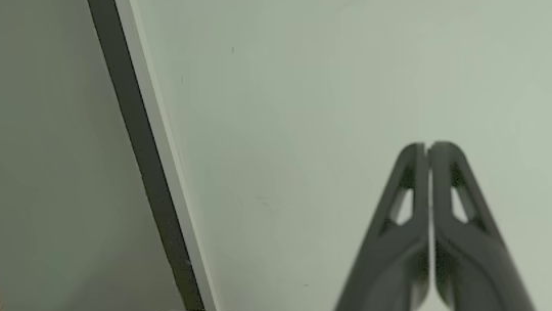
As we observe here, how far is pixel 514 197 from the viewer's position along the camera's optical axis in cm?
77.7

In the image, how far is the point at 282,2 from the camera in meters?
0.719

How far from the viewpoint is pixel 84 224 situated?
0.837 metres

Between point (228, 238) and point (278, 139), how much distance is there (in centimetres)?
24.9

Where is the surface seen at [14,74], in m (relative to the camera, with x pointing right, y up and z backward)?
(-0.306, 0.101, -0.698)

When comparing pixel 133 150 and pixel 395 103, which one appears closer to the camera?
pixel 395 103

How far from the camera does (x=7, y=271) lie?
709 mm

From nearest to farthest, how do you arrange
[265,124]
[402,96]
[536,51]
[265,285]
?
[536,51] < [402,96] < [265,124] < [265,285]

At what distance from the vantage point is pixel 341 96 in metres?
0.770

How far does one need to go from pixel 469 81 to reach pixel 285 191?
373 mm

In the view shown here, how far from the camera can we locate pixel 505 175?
29.87 inches

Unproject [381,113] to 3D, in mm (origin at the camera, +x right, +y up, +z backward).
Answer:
(162, 65, -765)

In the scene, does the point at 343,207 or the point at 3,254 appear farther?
the point at 343,207

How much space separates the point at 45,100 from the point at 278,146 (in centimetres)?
32.2

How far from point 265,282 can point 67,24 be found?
1.866 feet

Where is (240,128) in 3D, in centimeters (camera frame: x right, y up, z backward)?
(-5.2, 4.5, -85.3)

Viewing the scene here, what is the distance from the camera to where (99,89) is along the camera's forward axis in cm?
84.6

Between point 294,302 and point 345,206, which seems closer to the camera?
point 345,206

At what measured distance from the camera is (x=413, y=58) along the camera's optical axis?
0.704m

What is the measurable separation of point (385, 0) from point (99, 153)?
1.611 feet

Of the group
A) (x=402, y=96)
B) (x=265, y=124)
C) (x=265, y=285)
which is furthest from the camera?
(x=265, y=285)

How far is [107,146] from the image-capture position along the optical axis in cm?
87.5

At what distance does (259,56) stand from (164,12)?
14.7 centimetres
